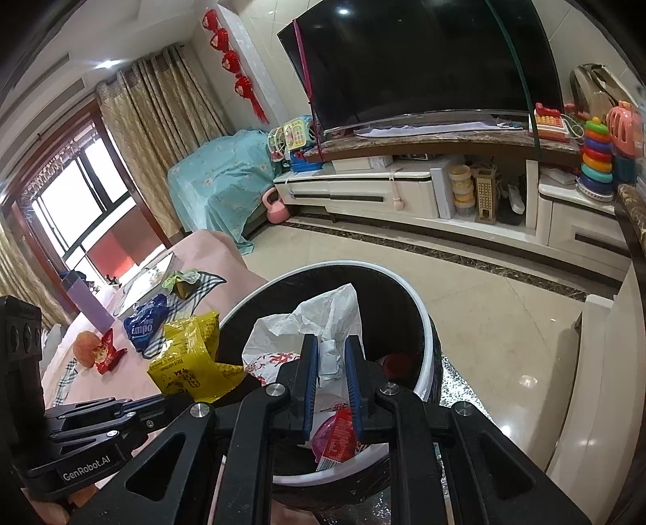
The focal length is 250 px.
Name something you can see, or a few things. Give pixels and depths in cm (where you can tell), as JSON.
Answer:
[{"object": "yellow wrapper", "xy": [190, 355], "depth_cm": 12.9}, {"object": "white bag", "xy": [323, 315], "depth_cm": 14.8}, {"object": "red wrapper", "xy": [109, 355]}]

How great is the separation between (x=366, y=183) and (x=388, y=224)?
9.39 inches

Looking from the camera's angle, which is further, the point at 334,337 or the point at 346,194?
the point at 346,194

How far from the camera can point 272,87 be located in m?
1.406

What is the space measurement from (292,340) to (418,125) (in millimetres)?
1027

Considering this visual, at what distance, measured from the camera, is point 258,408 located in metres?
0.068

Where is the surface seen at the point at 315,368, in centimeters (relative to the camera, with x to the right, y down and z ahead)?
(-0.5, 3.8, 10.0)

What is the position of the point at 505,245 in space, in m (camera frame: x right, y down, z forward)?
(0.656, -0.121, 0.747)

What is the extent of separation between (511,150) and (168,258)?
101.4cm

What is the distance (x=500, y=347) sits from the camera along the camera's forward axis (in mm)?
564

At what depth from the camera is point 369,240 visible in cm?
119.5

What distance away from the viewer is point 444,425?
63 millimetres

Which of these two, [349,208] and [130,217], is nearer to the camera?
[349,208]

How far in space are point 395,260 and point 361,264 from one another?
82.8cm

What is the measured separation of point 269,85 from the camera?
4.548 feet

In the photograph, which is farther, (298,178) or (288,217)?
(288,217)

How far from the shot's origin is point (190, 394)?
0.134 metres

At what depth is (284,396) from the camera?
0.244ft
